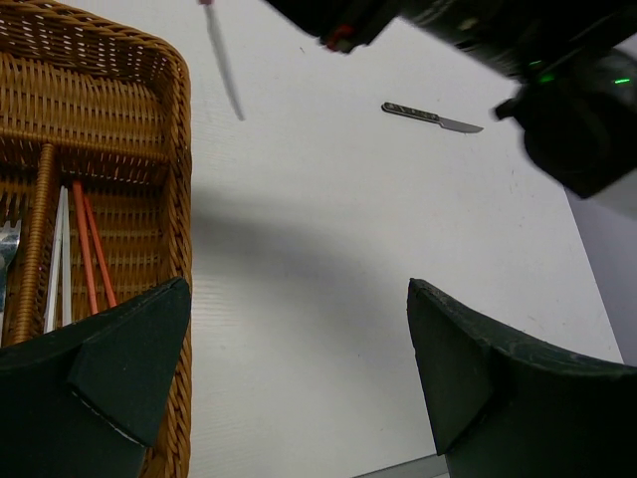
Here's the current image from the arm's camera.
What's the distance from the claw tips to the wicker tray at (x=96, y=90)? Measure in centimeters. 33.9 cm
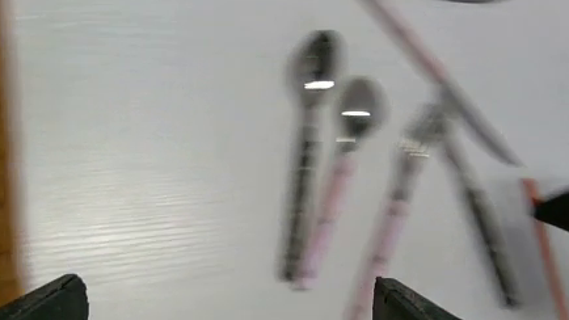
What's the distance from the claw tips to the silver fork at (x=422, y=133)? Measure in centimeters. 40.2 cm
